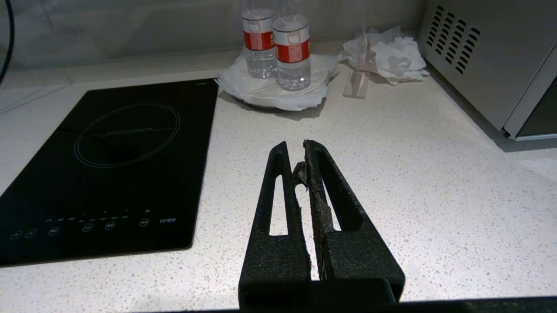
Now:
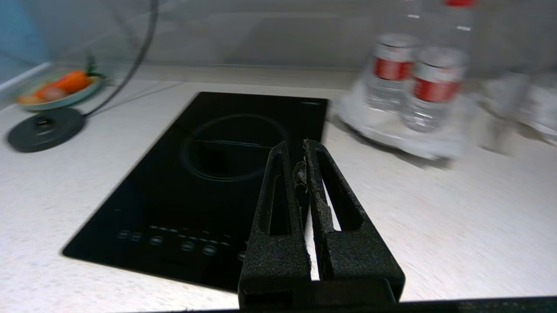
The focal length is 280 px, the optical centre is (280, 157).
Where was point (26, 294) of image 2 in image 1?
out of view
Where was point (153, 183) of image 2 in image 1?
[45, 183]
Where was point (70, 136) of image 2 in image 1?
out of view
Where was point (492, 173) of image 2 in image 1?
[350, 114]
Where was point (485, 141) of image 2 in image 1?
[347, 91]
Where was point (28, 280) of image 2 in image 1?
out of view
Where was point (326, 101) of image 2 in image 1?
[215, 79]
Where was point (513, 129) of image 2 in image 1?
[366, 78]
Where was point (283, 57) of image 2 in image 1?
[168, 44]
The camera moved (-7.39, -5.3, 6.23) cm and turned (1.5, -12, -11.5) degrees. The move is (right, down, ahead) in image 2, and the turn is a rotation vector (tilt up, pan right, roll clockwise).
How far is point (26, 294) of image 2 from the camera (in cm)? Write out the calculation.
In image 1: out of view, so can't triangulate
Estimated depth ≈ 32.2 cm
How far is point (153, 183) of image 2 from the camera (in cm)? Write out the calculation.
In image 1: (45, 183)
Lens distortion: small
With the camera's turn undone = (45, 183) rotated by (-1.5, 12, 11.5) degrees = (130, 151)
Shift in y = 151 - 183 = -32 px
Pixels from centre = 151 - 157 = -6 px
Depth = (focal length * move down - pixels from centre * move ahead) / shift = (280 * (-5.3) - (-6) * 6.23) / (-32) = (-1484 - (-37.38)) / (-32) = -1446.62 / (-32) = 45.2 cm
